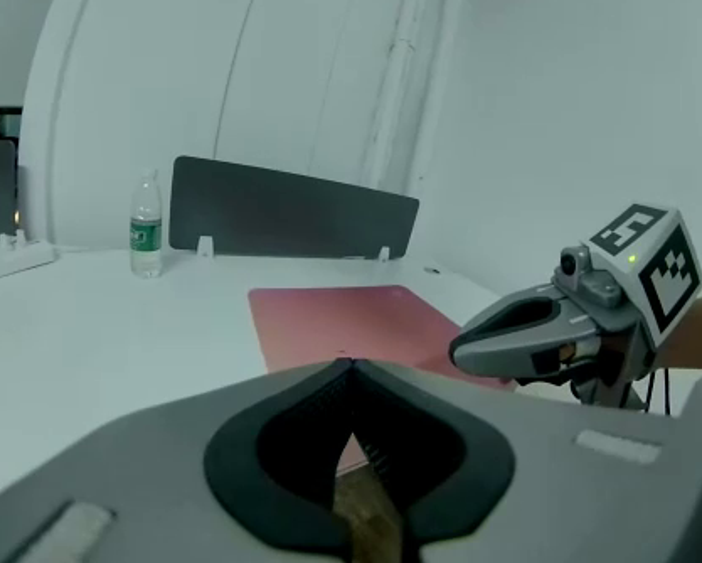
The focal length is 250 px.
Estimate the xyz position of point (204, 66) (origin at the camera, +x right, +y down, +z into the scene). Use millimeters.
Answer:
(-401, -564, 477)

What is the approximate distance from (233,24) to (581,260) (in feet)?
2.966

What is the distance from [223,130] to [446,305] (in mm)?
808

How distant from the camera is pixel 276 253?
726 millimetres

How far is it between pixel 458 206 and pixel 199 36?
42.96 inches

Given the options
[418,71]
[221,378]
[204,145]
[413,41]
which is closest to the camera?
[221,378]

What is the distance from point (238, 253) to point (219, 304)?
0.820 ft

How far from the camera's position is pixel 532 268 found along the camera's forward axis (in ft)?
2.550

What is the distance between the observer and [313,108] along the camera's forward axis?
684mm

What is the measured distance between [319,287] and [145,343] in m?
0.392

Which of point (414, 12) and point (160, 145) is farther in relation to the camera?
point (414, 12)

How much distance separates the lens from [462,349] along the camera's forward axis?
180 millimetres

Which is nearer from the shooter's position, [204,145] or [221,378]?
[221,378]

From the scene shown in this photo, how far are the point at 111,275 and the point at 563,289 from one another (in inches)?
28.11

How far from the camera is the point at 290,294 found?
0.562 meters

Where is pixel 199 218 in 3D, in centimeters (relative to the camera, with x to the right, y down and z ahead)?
(-38.4, -15.1, 57.0)

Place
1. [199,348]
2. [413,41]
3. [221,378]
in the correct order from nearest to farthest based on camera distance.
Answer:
[221,378], [199,348], [413,41]

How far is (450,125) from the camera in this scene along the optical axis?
936mm

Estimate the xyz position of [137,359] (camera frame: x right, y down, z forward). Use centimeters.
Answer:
(-28.7, 11.6, 28.4)

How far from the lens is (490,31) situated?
700 mm

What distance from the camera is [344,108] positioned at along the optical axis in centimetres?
72.9

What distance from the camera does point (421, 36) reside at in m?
0.707

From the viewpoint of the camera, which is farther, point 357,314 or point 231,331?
point 357,314
